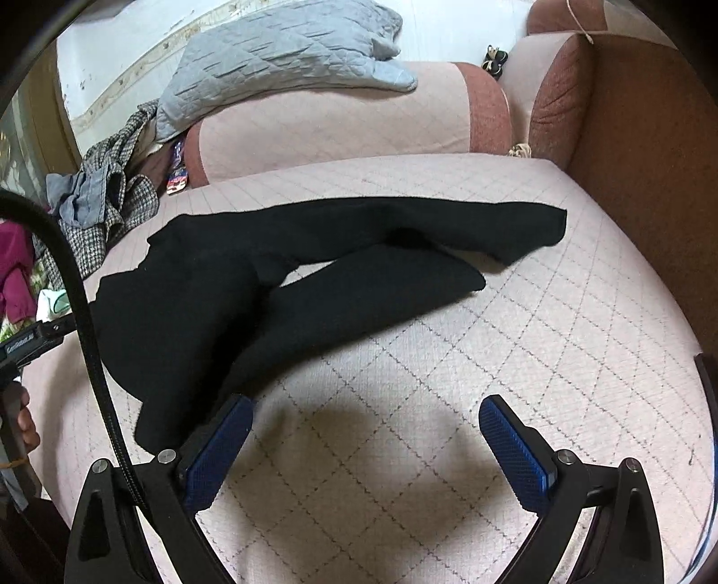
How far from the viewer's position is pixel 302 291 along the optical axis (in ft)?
0.686

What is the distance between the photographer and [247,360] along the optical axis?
6.22 inches

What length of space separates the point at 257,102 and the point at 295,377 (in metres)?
0.622

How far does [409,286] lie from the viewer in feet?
0.593

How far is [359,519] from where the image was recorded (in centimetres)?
10.9

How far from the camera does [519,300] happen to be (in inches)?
7.29

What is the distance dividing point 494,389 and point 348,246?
16.9 centimetres

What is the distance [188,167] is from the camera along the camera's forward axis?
54.3cm

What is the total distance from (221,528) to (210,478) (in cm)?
8.3

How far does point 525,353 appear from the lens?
0.155 metres

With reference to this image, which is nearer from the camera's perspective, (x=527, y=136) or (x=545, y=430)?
(x=545, y=430)

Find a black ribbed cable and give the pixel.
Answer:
(89,342)

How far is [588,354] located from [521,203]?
15.7 centimetres

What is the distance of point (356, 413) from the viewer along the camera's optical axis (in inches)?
5.85

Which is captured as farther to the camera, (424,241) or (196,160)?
(196,160)

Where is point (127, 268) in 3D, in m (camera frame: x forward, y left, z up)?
(0.320, 0.376, 0.078)

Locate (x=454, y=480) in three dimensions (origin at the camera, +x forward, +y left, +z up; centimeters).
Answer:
(11.6, -4.7, -8.2)

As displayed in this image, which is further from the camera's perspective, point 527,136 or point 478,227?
point 527,136
